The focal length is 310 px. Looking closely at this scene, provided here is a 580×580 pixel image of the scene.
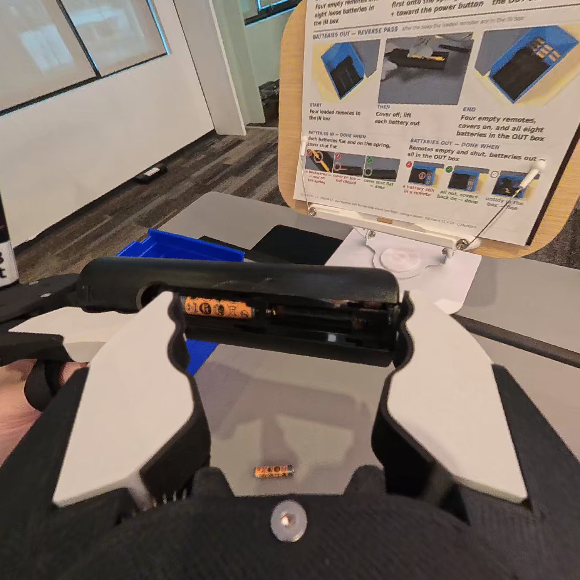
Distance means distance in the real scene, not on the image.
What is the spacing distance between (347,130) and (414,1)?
121mm

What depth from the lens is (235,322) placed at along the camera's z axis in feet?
0.489

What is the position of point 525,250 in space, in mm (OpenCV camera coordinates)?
(243, -40, 320)

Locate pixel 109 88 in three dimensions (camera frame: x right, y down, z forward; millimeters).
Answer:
(-1440, -1598, 2567)

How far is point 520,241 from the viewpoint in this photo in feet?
1.028

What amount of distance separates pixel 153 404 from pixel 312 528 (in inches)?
1.82

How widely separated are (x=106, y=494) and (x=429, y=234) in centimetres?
36.2

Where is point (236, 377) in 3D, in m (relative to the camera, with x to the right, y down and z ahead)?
(-0.075, 0.123, 0.428)

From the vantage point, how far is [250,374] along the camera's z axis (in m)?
0.427

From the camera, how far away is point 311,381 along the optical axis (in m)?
0.404

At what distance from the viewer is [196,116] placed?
3.244 metres

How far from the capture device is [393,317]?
12.2cm

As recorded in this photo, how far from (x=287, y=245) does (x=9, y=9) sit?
2.835 m

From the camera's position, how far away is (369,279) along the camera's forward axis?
0.129m

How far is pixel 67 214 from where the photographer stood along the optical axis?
2.537m

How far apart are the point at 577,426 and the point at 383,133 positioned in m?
0.377

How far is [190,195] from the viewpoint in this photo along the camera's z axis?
2539 mm

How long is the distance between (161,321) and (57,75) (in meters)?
3.166
